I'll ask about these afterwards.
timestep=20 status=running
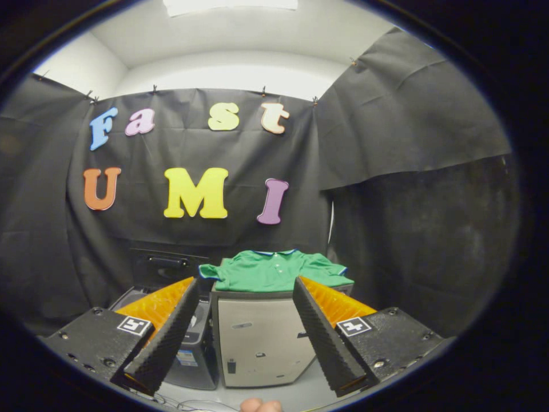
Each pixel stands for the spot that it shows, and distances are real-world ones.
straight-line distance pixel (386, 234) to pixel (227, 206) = 33.0 inches
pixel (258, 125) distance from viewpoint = 42.1 inches
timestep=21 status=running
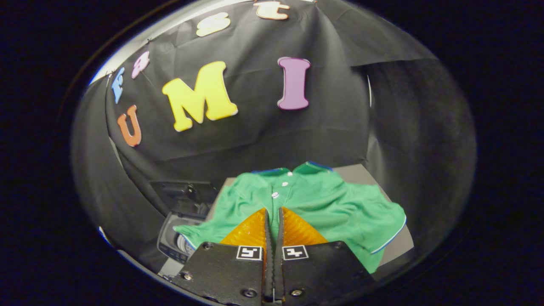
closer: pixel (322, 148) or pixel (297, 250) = Pixel (297, 250)
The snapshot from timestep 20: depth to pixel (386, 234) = 27.4 inches
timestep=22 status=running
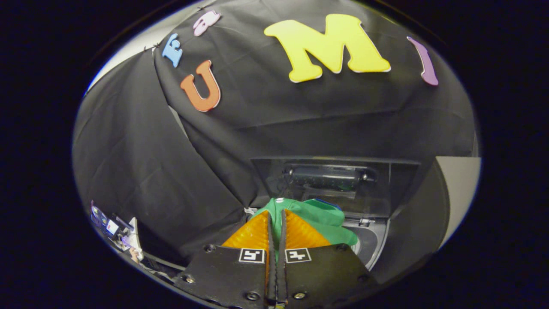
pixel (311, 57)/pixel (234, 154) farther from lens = Pixel (234, 154)
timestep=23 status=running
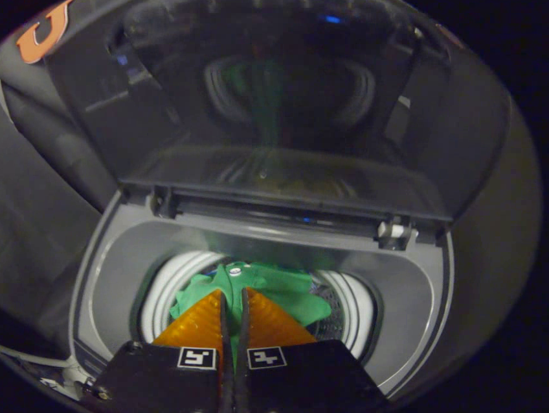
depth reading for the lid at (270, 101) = 4.4 inches
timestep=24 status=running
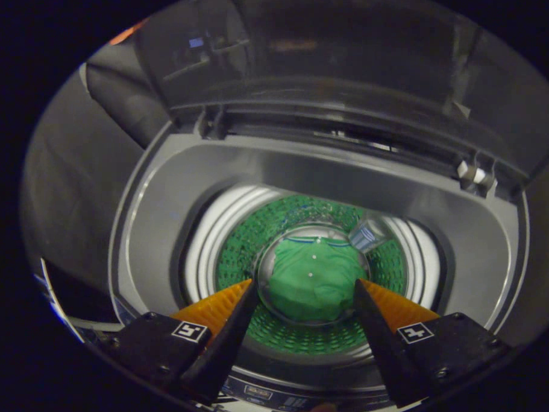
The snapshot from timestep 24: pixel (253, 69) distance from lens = 4.4 inches
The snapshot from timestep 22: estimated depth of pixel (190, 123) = 29.6 inches
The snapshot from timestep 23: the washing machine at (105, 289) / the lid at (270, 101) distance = 8.8 inches
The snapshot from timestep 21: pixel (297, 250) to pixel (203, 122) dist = 27.0 inches
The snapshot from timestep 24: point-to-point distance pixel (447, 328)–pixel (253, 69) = 8.7 inches
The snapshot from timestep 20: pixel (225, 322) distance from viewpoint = 14.6 inches
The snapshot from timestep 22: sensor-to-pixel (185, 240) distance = 27.5 inches
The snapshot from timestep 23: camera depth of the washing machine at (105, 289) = 5.1 inches
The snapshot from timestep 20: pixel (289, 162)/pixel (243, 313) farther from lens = Pixel (289, 162)
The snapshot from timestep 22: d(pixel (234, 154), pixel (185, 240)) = 36.2 inches
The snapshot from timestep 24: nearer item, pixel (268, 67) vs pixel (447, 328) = Pixel (447, 328)
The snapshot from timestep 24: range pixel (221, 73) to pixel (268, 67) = 1.7 inches
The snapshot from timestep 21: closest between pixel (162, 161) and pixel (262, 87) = Pixel (262, 87)
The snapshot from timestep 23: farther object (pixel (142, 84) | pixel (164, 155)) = Pixel (164, 155)
